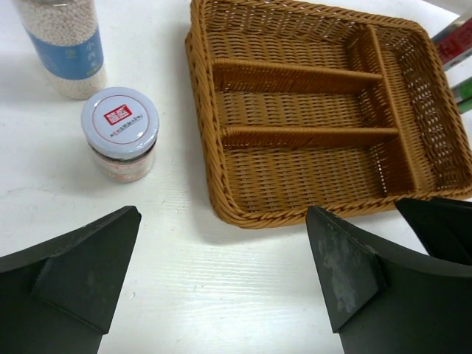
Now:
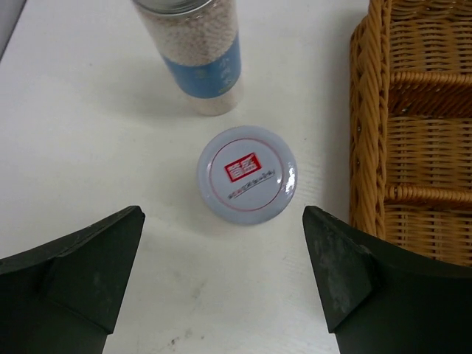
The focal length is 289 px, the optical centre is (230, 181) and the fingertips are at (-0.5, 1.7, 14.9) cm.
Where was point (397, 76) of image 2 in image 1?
[215, 60]
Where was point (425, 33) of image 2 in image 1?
[232, 40]
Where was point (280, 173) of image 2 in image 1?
[146, 117]
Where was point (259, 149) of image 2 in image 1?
[128, 101]
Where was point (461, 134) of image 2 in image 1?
[264, 102]
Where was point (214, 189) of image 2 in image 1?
[99, 132]
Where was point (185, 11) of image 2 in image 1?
out of view
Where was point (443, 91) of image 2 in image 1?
[245, 71]
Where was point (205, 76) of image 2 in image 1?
[75, 56]
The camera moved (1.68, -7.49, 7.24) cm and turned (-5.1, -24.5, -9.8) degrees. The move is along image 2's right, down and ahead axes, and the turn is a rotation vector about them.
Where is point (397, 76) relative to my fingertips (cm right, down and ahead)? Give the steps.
Match in image 1: (215, 60)
Lens distortion: small
Without the rotation = (215, 60) rotated by (5.1, 24.5, 9.8) degrees = (373, 26)
Shift in y = 26 - 76 = -50 px
Pixels from centre = 26 - 181 = -155 px
Depth = (focal length * move down - pixels from centre * move ahead) / shift = (289 * (-7.49) - (-155) * 7.24) / (-50) = (-2164.61 - (-1122.2)) / (-50) = -1042.41 / (-50) = 20.8 cm
Right of the camera ~ 12.2 cm
Down from the camera ~ -7.7 cm
From the fingertips = (right, down, depth) - fingertips = (12.2, -7.7, 20.8) - (-0.5, 1.7, 14.9) = (12.7, -9.4, 5.9) cm
Is that point where the fingertips would close? no
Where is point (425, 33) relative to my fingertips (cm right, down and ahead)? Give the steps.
Match in image 1: (232, 40)
Lens distortion: small
Without the rotation = (232, 40) rotated by (5.1, 24.5, 9.8) degrees = (400, 0)
Shift in y = 0 - 33 = -33 px
Pixels from centre = 0 - 181 = -181 px
Depth = (focal length * move down - pixels from centre * move ahead) / shift = (289 * (-7.49) - (-181) * 7.24) / (-33) = (-2164.61 - (-1310.44)) / (-33) = -854.17 / (-33) = 25.9 cm
Right of the camera ~ 17.8 cm
Down from the camera ~ -13.5 cm
From the fingertips = (right, down, depth) - fingertips = (17.8, -13.5, 25.9) - (-0.5, 1.7, 14.9) = (18.3, -15.2, 11.0) cm
Is that point where the fingertips would close? no
